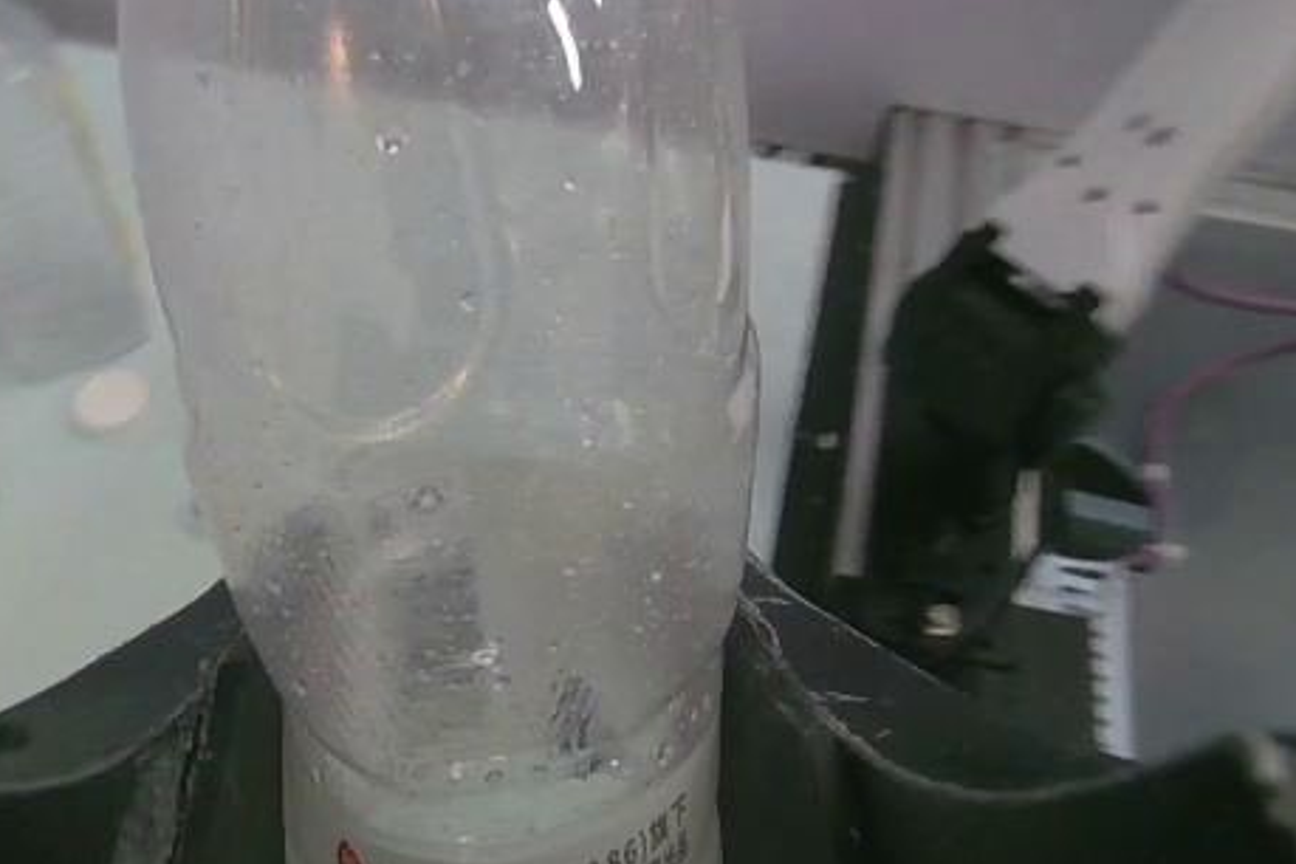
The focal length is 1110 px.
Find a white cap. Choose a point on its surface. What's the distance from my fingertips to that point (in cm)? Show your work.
Where the fingertips would meet: at (506, 538), depth ≈ 14.9 cm
White cap: at (111, 399), depth ≈ 59.2 cm
Forward = object depth - fingertip depth = 59.2 - 14.9 = 44.3 cm
Right of the fingertips ≈ -21.8 cm
Down from the fingertips ≈ -2.2 cm
Distance = √(forward² + right² + down²) = √(44.3² + (-21.8)² + (-2.2)²) = 49.4 cm
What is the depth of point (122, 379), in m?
0.600
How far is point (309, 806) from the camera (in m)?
0.095
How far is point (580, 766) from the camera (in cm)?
8.9
